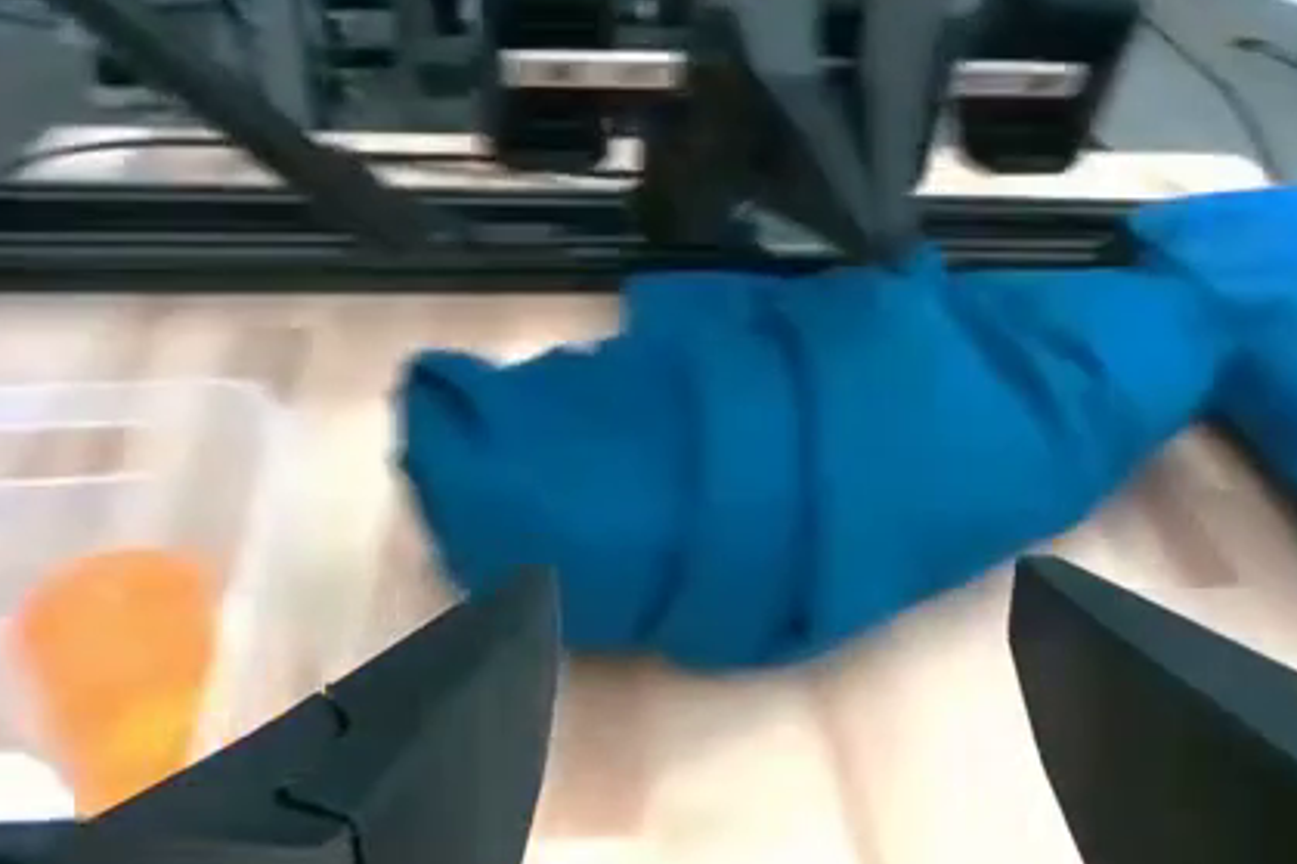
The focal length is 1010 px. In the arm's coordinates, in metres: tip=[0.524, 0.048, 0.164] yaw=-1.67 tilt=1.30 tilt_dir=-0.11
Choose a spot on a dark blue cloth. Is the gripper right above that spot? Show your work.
Dark blue cloth: pixel (797, 484)
Going straight down, the gripper lands: below the picture
Offset right in the picture ~ 0.015 m
Offset up in the picture ~ 0.147 m
Picture right, in the arm's axes = (cos(yaw), sin(yaw)) = (cos(-1.67), sin(-1.67)) = (-0.099, -0.995)
Picture up, in the arm's axes = (-sin(yaw), cos(yaw)) = (0.995, -0.099)
Move = offset right * picture right + offset up * picture up = 0.015 * (-0.099, -0.995) + 0.147 * (0.995, -0.099) = (0.145, -0.029) m
New position = tip + move = (0.524, 0.048) + (0.145, -0.029) = (0.669, 0.019) m
Length of the move = sqrt(0.145**2 + (-0.029)**2) = 0.148 m
Lined up (within 0.02 m)? 0.148 >= 0.02, so no
